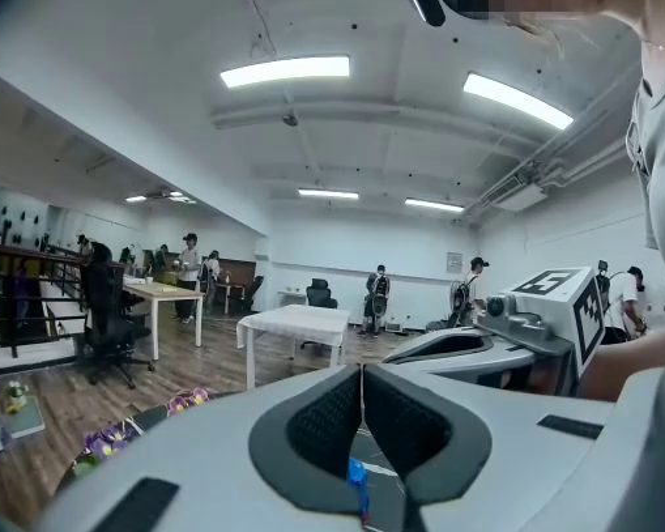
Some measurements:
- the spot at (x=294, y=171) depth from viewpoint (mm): 4000
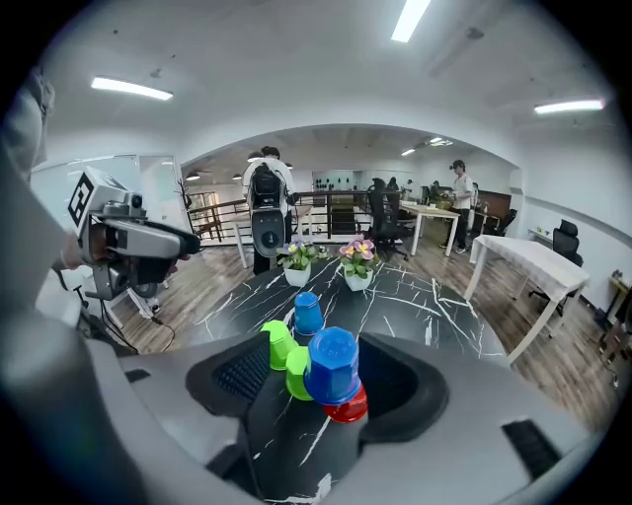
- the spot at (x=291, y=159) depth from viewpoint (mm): 4030
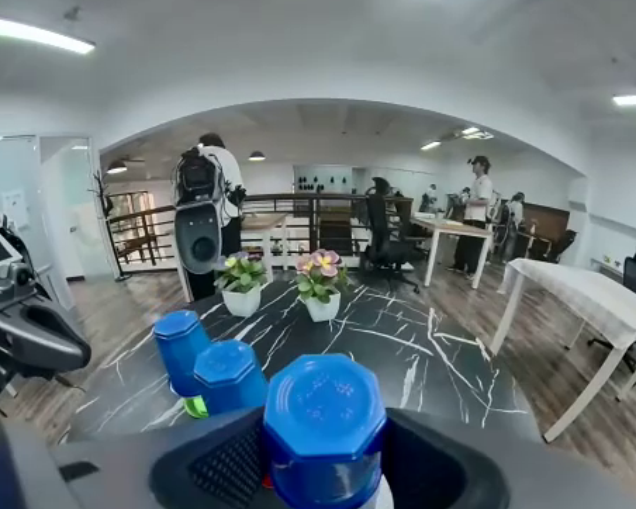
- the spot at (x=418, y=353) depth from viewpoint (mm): 344
